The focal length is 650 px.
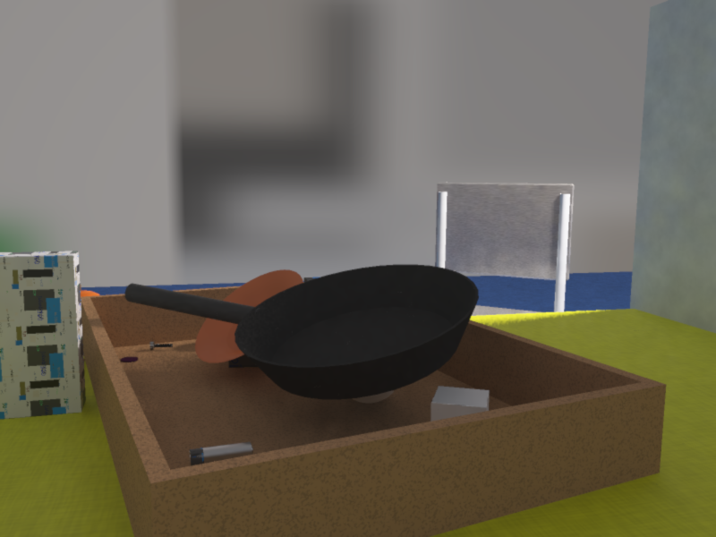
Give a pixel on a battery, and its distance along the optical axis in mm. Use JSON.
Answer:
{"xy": [219, 453], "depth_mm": 528}

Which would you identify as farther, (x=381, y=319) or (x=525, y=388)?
(x=381, y=319)

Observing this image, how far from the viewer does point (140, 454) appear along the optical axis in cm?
38.1

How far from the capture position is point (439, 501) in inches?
17.06

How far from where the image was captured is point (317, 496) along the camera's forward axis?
391mm

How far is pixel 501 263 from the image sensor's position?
6.580 ft

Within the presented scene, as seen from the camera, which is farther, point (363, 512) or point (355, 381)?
point (355, 381)

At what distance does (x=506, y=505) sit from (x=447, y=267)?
1652 millimetres

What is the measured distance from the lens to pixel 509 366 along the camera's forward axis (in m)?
0.68

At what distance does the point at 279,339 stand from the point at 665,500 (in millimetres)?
385

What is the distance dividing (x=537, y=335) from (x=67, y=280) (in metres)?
0.68

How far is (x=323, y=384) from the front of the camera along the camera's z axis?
21.53 inches

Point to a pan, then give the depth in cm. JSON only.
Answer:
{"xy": [344, 328], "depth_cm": 69.7}

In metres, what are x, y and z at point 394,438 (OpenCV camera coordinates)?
(0.023, 0.107, 0.410)

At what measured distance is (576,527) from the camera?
446mm

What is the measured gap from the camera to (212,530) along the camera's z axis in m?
0.36

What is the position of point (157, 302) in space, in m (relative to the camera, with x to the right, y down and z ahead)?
(-0.224, 0.038, 0.725)

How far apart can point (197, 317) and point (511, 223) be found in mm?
1269

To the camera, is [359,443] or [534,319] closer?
[359,443]
